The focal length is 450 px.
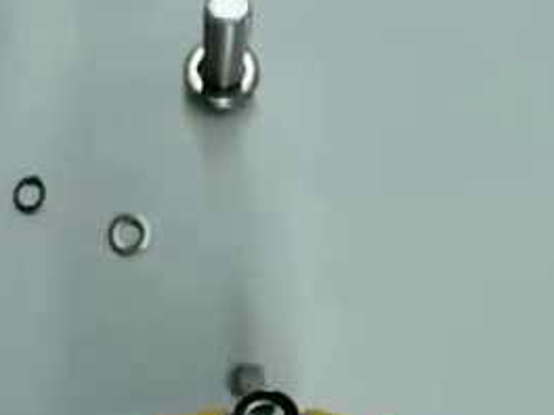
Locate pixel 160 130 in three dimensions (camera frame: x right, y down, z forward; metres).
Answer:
(-0.056, -0.038, 0.210)

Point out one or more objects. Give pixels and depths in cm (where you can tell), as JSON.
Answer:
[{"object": "small upright bolt", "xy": [246, 382]}, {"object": "large upright bolt", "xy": [227, 47], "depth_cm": 17.2}]

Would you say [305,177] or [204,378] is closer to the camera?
[204,378]

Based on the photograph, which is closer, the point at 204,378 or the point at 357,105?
the point at 204,378

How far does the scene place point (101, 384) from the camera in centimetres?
17.9

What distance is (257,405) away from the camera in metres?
0.124

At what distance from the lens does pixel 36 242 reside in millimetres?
189

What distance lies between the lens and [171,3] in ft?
0.752

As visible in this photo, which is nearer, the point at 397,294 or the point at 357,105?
the point at 397,294

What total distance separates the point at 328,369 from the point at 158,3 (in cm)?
21.5

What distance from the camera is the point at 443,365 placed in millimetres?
204

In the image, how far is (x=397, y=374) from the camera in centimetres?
20.0

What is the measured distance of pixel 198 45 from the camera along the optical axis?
225 millimetres

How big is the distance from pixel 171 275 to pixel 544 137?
239 millimetres

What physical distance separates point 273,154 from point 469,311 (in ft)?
0.424

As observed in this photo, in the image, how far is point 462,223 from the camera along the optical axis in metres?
0.224

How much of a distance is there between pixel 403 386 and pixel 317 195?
0.338 feet

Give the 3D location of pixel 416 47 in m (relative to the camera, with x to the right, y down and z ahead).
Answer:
(0.085, -0.096, 0.247)
